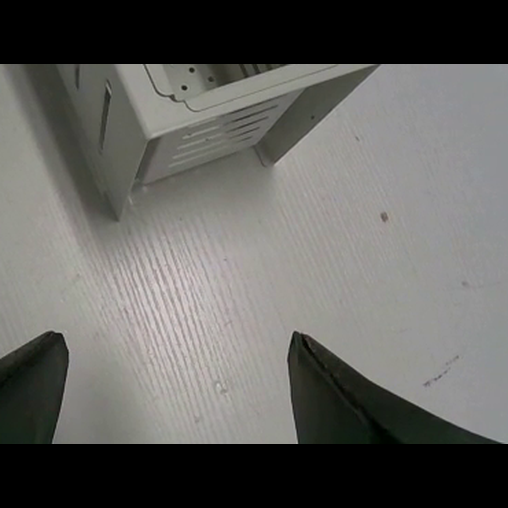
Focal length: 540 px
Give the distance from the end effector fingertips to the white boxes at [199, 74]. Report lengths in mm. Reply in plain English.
The distance separating the white boxes at [199, 74] from the fingertips is 216 millimeters.

